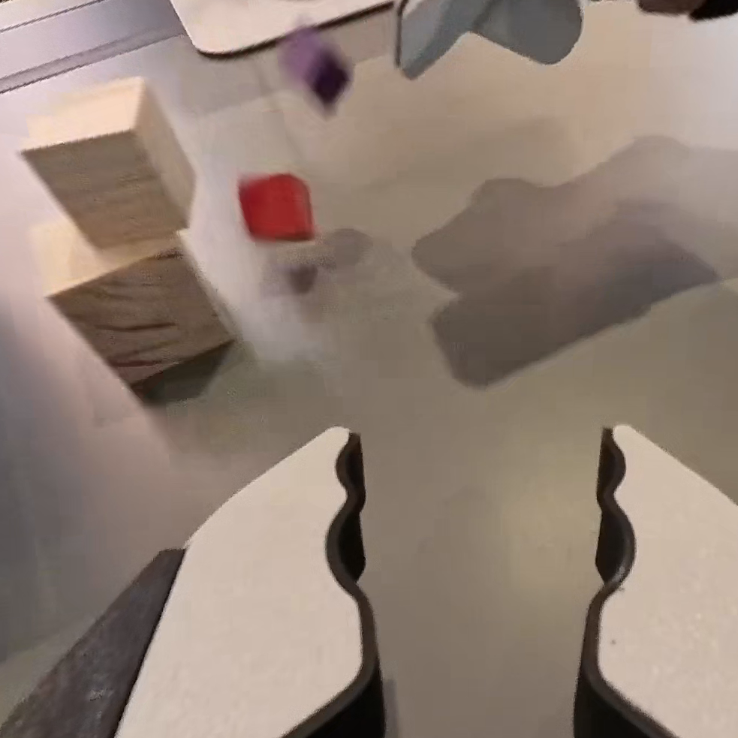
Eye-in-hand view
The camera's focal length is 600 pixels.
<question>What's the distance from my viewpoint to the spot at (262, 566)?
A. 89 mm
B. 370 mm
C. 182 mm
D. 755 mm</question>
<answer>A</answer>
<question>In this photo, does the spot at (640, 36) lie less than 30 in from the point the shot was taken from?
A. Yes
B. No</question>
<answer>A</answer>
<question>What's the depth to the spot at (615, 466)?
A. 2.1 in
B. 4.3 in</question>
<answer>B</answer>
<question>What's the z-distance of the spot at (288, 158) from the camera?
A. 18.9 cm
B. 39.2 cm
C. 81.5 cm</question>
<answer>B</answer>
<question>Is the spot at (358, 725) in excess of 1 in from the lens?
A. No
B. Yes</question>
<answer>B</answer>
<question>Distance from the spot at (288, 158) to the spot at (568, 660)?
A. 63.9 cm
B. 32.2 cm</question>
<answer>B</answer>
